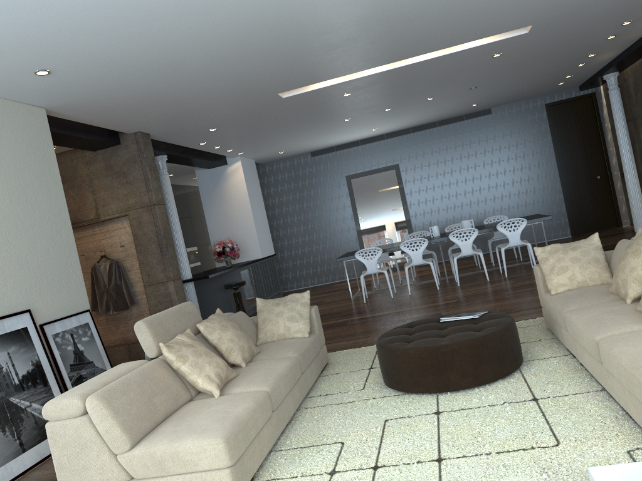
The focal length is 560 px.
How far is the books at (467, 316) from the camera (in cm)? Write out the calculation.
Edges: (440, 318), (488, 312)
Actual size ≈ 37.9 cm
Size in pixels = √((488 - 440)² + (318 - 312)²) = 48 px
Depth = focal length × actual size / size in pixels = 560 × 37.9 / 48 = 442.2 cm
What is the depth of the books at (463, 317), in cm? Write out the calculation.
Edges: (439, 318), (487, 313)
Actual size ≈ 37.5 cm
Size in pixels = √((487 - 439)² + (318 - 313)²) = 48 px
Depth = focal length × actual size / size in pixels = 560 × 37.5 / 48 = 437.5 cm
